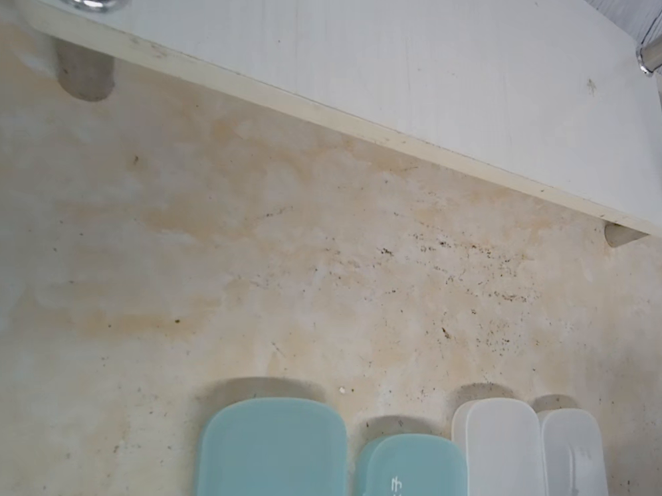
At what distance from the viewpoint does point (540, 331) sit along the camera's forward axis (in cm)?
35.0

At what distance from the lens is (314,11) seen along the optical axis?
0.815ft

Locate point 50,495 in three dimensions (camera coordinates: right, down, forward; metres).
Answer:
(-0.113, 0.096, 0.199)

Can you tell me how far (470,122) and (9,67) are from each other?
0.775ft

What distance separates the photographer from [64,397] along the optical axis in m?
0.212

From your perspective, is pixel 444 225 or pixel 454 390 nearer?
pixel 454 390

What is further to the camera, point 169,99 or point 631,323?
point 631,323

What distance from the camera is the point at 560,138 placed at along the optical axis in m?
0.324

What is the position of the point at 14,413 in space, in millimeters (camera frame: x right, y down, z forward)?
(-126, 65, 203)

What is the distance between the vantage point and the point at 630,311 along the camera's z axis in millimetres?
417

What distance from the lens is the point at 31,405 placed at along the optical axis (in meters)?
0.206

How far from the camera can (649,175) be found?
377mm

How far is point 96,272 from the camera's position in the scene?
23.1 cm

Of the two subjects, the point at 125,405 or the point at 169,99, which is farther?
the point at 169,99

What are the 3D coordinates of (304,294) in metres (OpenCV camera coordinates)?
(-0.013, 0.027, 0.271)

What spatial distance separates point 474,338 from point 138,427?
22.0cm

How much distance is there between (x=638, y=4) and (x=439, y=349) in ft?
1.739

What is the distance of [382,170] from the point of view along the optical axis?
322 millimetres

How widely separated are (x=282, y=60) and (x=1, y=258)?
146mm

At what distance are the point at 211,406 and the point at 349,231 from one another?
12.8 centimetres

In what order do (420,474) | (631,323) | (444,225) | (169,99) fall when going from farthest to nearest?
(631,323)
(444,225)
(169,99)
(420,474)

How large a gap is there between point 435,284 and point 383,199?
0.224 feet

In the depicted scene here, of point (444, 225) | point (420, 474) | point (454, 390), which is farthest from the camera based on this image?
point (444, 225)
